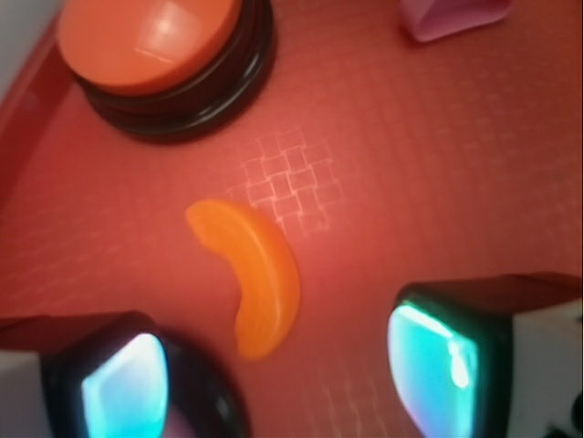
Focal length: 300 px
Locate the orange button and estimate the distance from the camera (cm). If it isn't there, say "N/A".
[160, 49], 9 centimeters
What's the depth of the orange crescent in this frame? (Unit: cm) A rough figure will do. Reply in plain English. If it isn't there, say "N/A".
I'd estimate 11 centimeters.
